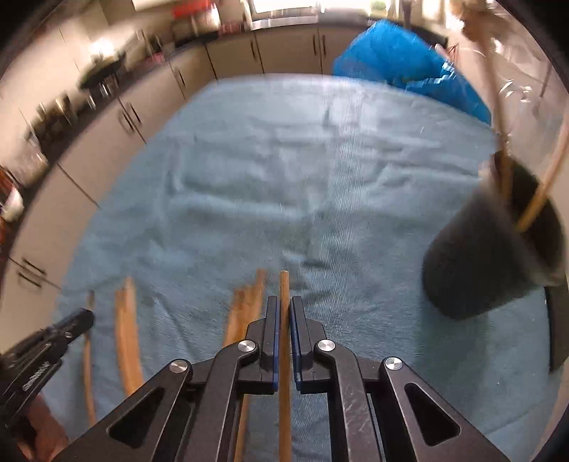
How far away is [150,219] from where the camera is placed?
7.99 inches

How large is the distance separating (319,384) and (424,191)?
7.62 inches

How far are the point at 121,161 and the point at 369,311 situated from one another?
107.3 cm

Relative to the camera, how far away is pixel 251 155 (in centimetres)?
22.3

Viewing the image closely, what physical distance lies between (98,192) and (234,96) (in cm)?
77.4

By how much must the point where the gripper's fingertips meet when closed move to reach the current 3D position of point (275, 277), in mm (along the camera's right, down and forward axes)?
(-5, -14, 27)

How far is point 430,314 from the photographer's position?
12.6 cm

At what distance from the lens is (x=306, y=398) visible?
0.12 m

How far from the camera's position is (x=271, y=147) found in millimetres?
224

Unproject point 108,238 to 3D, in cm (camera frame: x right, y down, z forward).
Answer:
(-20.7, -0.9, 20.2)

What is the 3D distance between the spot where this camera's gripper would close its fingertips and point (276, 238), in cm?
6.0

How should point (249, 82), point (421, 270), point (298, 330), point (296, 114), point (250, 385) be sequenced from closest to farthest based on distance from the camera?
point (250, 385) < point (298, 330) < point (421, 270) < point (296, 114) < point (249, 82)

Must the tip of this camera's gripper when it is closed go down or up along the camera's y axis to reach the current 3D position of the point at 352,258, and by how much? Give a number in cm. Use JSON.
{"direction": "up", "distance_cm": 2.7}

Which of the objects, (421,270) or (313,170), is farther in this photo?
(313,170)

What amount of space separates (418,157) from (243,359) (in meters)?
0.25

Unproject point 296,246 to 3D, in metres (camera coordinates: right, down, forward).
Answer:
(0.012, 0.000, 0.166)

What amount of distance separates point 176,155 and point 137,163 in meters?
0.08

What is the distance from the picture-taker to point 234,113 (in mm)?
278

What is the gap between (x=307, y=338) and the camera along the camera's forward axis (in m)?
0.08

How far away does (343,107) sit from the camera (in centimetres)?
25.0

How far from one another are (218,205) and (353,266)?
130mm

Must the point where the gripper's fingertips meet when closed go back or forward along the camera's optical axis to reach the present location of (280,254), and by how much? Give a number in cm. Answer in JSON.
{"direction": "forward", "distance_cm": 3.5}

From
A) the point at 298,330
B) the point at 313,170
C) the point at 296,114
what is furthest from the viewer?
the point at 296,114

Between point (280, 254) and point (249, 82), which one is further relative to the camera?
point (249, 82)

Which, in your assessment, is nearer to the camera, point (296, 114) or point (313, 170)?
point (313, 170)

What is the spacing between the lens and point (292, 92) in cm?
29.0

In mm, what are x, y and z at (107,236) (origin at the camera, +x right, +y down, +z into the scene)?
(-209, -11, 203)
